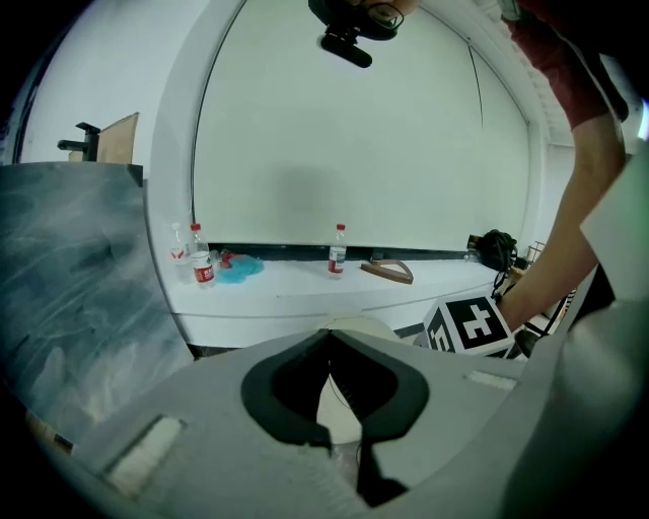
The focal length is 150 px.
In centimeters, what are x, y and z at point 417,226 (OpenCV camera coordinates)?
(51.0, -16.3, 75.6)

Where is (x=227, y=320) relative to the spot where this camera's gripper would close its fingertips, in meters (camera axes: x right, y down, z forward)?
(-0.372, 0.191, 0.387)

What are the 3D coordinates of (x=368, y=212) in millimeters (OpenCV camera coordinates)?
(205, -203, 674)

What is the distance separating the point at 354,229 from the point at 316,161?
13.18 inches

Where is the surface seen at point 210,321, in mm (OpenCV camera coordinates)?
(-439, 254, 486)

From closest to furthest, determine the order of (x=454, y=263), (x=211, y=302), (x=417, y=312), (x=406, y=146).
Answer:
(x=211, y=302)
(x=406, y=146)
(x=417, y=312)
(x=454, y=263)

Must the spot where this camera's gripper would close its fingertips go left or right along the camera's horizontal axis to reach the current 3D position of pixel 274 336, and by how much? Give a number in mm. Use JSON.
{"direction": "left", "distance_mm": 206}

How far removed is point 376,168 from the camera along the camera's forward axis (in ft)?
2.006

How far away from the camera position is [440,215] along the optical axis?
2.518 ft

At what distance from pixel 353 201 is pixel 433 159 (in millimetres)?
546

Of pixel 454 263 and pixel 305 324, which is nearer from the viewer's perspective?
pixel 305 324

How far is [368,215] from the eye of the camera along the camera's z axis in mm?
679

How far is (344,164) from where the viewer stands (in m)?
0.582

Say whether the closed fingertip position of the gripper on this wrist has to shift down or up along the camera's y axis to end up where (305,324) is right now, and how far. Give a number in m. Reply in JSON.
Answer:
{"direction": "down", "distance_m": 0.212}

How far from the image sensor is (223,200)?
53.6cm

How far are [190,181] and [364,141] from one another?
75.8 centimetres

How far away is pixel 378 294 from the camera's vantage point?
590 mm

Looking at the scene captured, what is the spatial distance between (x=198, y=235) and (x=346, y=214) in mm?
576

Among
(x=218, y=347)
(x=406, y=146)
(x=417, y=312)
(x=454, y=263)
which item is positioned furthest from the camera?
(x=454, y=263)

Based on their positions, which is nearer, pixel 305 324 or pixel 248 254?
pixel 305 324

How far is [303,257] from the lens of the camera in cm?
77.8

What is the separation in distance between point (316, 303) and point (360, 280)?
22.4cm

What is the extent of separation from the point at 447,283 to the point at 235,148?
117.9cm

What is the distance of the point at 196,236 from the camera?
41.4cm

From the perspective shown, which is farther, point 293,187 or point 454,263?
point 454,263

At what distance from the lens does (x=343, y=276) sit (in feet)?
2.177

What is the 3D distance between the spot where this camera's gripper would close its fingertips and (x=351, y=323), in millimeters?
303
